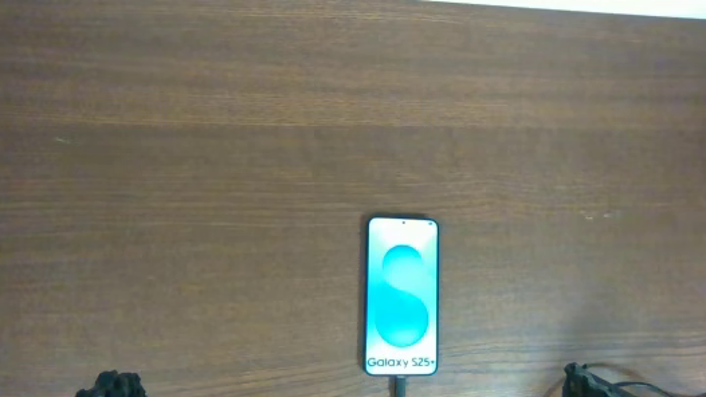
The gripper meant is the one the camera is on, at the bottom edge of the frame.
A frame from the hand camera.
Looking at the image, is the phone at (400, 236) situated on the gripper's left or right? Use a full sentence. In this image, the phone at (400, 236) sits on the gripper's right.
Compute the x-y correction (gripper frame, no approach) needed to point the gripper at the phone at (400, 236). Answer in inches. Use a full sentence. In the end effector's frame, pointing the fingers straight at the phone at (400, 236) calls for a shift of 2 in right and 5 in down.
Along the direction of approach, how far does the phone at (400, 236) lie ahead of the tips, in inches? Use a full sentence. The remaining forward travel before the fingers are even with the phone at (400, 236) is 13 in.
